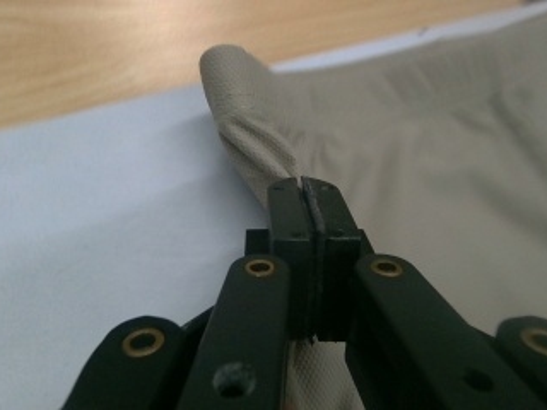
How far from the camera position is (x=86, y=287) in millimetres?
112

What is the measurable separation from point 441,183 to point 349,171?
0.133 ft

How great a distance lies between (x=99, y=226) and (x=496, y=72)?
19.8cm

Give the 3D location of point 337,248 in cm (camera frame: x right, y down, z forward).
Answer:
(1.4, 1.0, 8.2)

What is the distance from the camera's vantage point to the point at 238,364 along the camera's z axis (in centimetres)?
5.1

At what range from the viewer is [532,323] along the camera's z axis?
0.205 feet

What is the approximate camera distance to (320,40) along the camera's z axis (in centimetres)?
20.9

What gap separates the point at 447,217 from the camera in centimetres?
14.4

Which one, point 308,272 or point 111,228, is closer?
point 308,272

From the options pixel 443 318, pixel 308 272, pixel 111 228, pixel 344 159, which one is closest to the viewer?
pixel 443 318

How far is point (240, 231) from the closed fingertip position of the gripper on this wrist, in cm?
2.6

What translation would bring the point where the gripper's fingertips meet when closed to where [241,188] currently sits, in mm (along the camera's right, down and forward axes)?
(-17, -8, 16)

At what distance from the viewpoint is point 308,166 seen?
5.56 inches

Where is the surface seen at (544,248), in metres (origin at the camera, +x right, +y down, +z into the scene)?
(0.105, 0.017, 0.146)

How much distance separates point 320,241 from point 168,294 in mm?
58

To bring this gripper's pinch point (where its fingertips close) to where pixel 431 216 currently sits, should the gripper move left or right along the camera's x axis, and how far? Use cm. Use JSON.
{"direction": "right", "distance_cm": 5.3}

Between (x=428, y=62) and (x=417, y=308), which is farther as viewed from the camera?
(x=428, y=62)

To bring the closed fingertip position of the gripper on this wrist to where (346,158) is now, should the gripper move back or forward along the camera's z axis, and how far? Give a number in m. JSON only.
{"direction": "forward", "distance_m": 0.039}

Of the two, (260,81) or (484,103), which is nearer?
(260,81)

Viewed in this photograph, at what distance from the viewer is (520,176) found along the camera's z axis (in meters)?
0.166

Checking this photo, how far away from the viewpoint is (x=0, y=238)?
0.112 m

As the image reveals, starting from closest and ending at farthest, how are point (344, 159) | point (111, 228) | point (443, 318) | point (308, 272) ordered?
point (443, 318), point (308, 272), point (111, 228), point (344, 159)

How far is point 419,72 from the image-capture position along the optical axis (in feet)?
0.586

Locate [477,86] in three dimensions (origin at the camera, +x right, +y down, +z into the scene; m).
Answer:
(0.101, -0.059, 0.186)

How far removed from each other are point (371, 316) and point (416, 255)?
0.225 ft

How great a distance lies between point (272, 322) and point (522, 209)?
0.464ft

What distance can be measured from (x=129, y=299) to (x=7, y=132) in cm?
7.6
